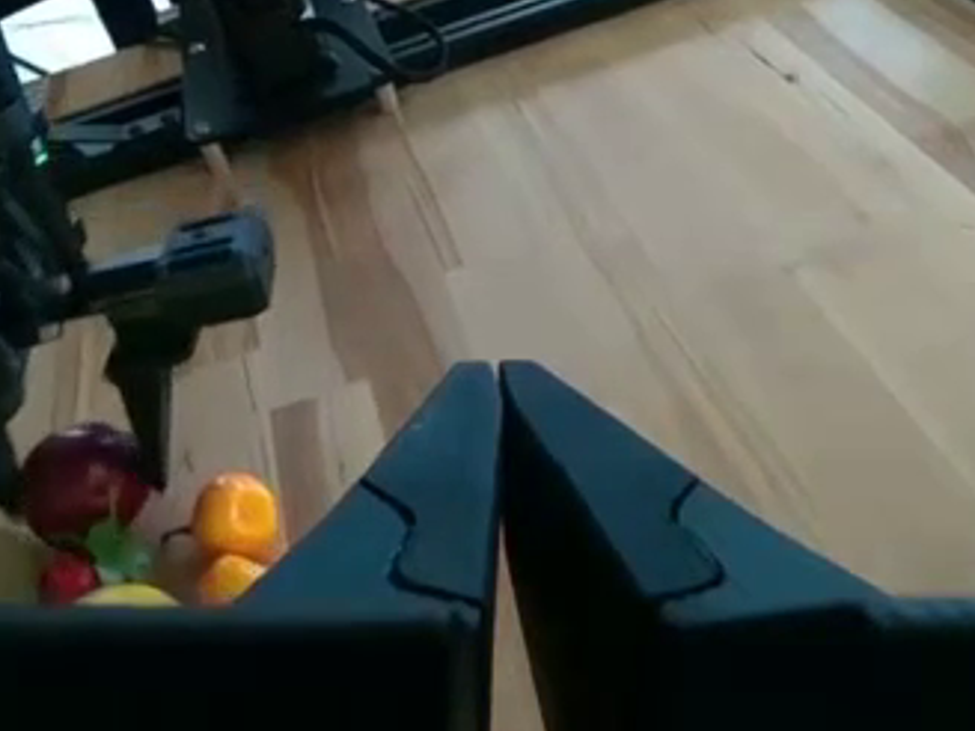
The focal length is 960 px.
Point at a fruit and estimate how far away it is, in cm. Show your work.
Pixel: (236, 509)
Endpoints: (197, 508), (276, 523)
Size in pixels = sqrt((276 - 197)**2 + (523 - 508)**2) = 80 px
Physical size ~ 2.8 cm
Depth = focal length * physical size / size in pixels = 960 * 2.8 / 80 = 33.6 cm
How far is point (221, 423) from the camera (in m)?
0.406
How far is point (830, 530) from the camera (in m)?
0.305
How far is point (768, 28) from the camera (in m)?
0.537
